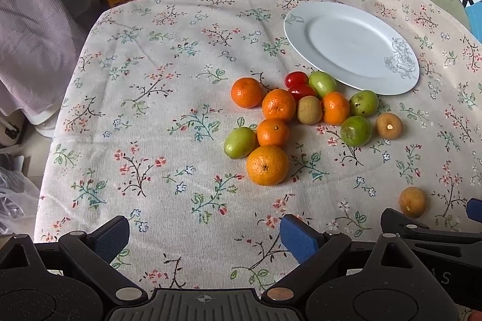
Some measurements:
Does the width of the tangerine @ (246, 92) exceed 46 millimetres?
No.

From the camera, how far is the white plate (millimeters)? A rough figure will do. Write numbers in words.
Two hundred ninety-six millimetres.

Taking depth into account, what's the distance between the floral cloth @ (148, 116) and the oval green fruit @ (240, 143) (millimeters)? A rough figure will do. Write numbers in words.
One hundred eight millimetres.

Which is farther out, the floral cloth @ (148, 116) or the oval green fruit @ (240, 143)?
The floral cloth.

Can you estimate how far the tangerine @ (246, 92) is from the white plate @ (342, 39) (millimeters)? A rough figure will do. Write numbers in words.
One hundred eighty-nine millimetres.

